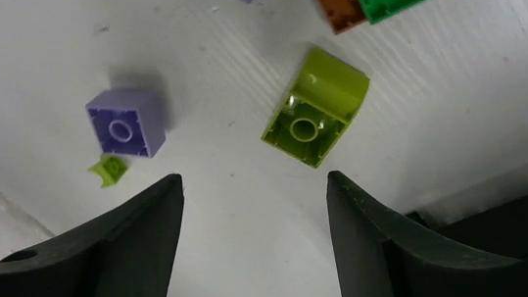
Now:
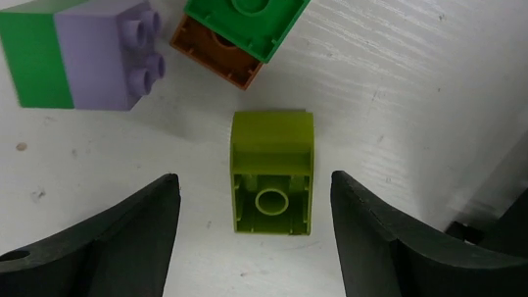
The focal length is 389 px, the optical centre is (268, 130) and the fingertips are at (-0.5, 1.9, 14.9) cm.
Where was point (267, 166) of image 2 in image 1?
[317, 101]
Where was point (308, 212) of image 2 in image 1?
[326, 150]
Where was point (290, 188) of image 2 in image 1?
[324, 127]
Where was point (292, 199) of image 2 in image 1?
[319, 135]
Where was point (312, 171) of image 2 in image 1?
[349, 121]
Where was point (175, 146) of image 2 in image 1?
[243, 48]
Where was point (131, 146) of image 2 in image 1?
[209, 29]
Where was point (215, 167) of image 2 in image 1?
[266, 81]
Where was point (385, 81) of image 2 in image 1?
[434, 84]
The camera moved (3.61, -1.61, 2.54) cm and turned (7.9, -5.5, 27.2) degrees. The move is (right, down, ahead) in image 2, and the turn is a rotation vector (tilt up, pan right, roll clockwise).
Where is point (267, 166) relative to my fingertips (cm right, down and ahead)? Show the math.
Match in image 1: (317, 101)
Lens distortion: small
Without the rotation = (317, 101) rotated by (-7.9, 5.5, -27.2) degrees = (347, 125)
Parallax in x = 347 - 267 = 80 px
Pixels from centre = 347 - 268 = 79 px
Depth = (focal length × move right - pixels from centre × move ahead) / parallax = (389 × 3.61 - 79 × 2.54) / 80 = (1404.29 - 200.66) / 80 = 1203.63 / 80 = 15.0 cm
Right of the camera = (x - centre x) × depth / focal length = (267 - 268) × 15.0 / 389 = 0.0 cm
Down from the camera = (y - centre y) × depth / focal length = (166 - 130) × 15.0 / 389 = 1.4 cm
From the fingertips = (right, down, depth) - fingertips = (0.0, 1.4, 15.0) - (-0.5, 1.9, 14.9) = (0.5, -0.5, 0.1) cm
Would the fingertips close on that exact spot? yes
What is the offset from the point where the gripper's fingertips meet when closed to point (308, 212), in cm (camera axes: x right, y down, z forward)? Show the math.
Match in image 1: (326, 150)
Lens distortion: small
Without the rotation = (326, 150) rotated by (-7.9, 5.5, -27.2) degrees = (380, 165)
Parallax in x = 380 - 308 = 72 px
Pixels from centre = 380 - 268 = 112 px
Depth = (focal length × move right - pixels from centre × move ahead) / parallax = (389 × 3.61 - 112 × 2.54) / 72 = (1404.29 - 284.48) / 72 = 1119.81 / 72 = 15.6 cm
Right of the camera = (x - centre x) × depth / focal length = (308 - 268) × 15.6 / 389 = 1.6 cm
Down from the camera = (y - centre y) × depth / focal length = (212 - 130) × 15.6 / 389 = 3.3 cm
From the fingertips = (right, down, depth) - fingertips = (1.6, 3.3, 15.6) - (-0.5, 1.9, 14.9) = (2.1, 1.4, 0.7) cm
Would the fingertips close on that exact spot? maybe
